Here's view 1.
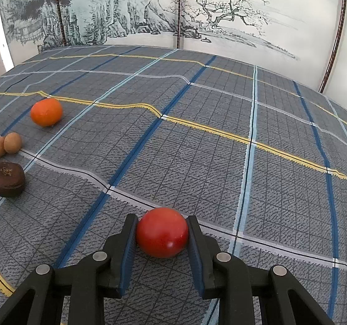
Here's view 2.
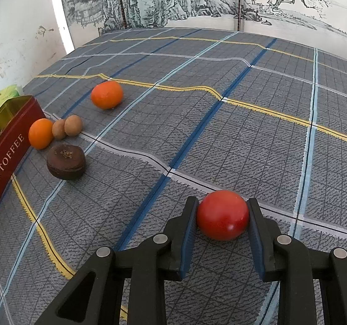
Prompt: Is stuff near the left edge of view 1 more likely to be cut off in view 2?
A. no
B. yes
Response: A. no

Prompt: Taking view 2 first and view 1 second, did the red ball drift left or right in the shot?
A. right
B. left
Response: B. left

